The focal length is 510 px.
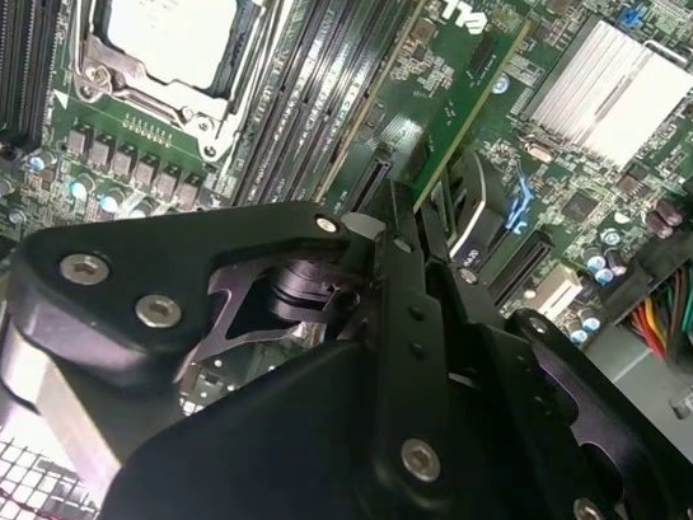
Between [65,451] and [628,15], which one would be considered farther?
[628,15]

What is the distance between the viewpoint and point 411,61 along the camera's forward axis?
0.190m

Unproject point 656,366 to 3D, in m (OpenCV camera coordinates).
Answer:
(0.134, 0.046, 0.212)

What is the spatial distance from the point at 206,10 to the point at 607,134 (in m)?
0.157

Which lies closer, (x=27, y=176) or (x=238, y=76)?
(x=238, y=76)

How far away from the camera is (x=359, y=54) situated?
0.190 metres

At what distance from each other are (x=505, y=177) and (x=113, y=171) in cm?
17.5

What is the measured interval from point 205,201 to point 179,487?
0.632ft

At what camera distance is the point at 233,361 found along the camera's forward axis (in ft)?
0.921

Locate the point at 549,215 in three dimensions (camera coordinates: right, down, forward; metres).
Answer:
(0.090, -0.020, 0.219)

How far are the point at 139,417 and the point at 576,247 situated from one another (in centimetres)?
20.8

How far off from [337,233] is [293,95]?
3.99 inches

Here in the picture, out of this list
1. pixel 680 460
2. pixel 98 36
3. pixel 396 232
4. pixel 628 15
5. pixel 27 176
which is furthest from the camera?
pixel 27 176

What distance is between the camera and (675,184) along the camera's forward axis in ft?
0.670

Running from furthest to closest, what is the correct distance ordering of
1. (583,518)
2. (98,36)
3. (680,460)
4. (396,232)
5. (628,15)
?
(98,36) > (628,15) > (396,232) > (680,460) > (583,518)

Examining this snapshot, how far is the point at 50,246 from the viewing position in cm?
7.5

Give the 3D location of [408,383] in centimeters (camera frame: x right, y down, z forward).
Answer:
(1.0, 1.9, 7.7)

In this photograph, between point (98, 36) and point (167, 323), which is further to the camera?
point (98, 36)

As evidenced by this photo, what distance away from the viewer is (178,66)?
0.645 feet

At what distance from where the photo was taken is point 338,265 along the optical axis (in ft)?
0.396

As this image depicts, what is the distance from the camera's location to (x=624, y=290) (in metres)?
0.219

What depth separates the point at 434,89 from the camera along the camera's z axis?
19.5cm

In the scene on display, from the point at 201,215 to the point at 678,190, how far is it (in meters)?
0.201
